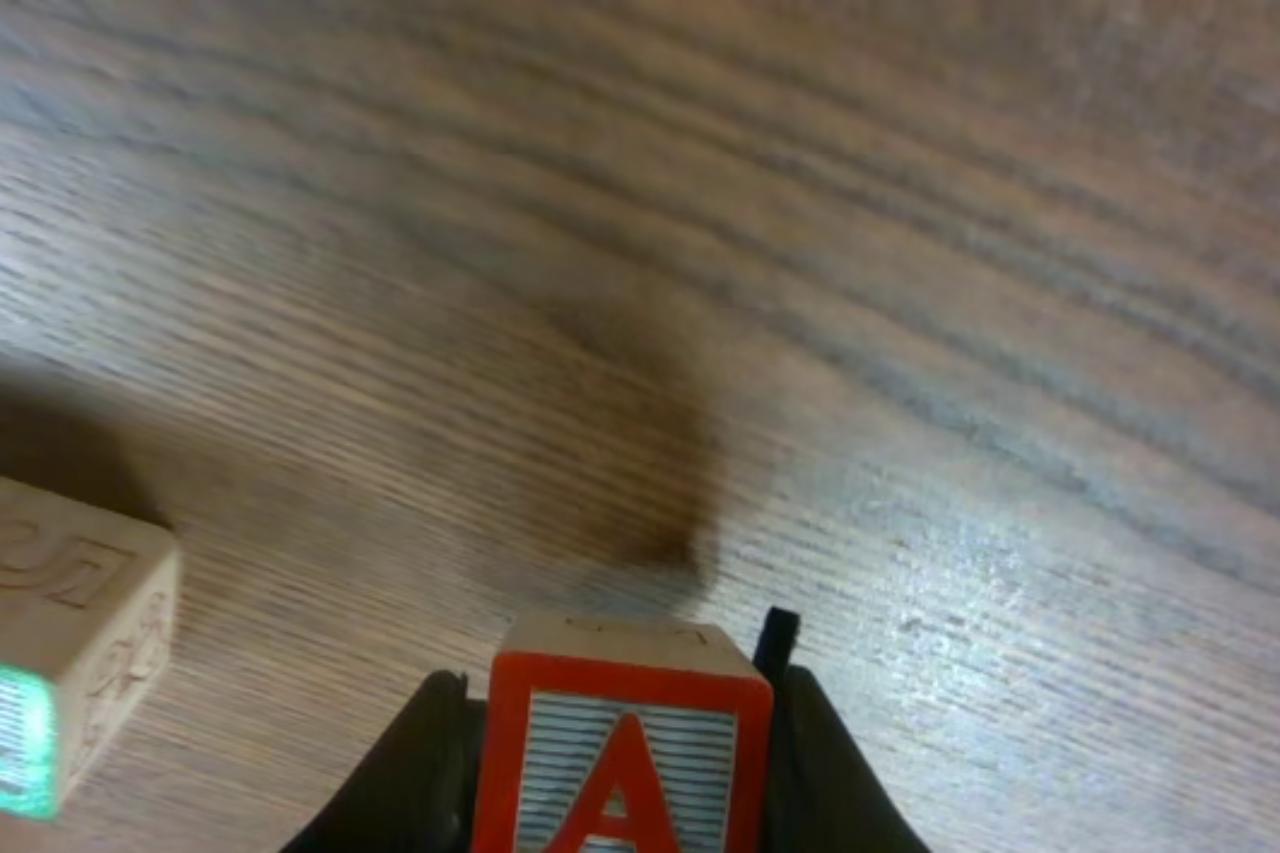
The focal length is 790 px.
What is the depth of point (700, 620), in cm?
11.8
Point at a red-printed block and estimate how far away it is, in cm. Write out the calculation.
Location: (630, 702)
Edge pixels: (484, 738), (766, 756)
Apparent span = sqrt((766 - 484)^2 + (756 - 738)^2) = 283 px
True span: about 2.8 cm
Distance from the camera = focal length * true span / apparent span = 790 * 2.8 / 283 = 7.8 cm
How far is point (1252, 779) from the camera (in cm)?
12.4
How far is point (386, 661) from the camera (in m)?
0.128
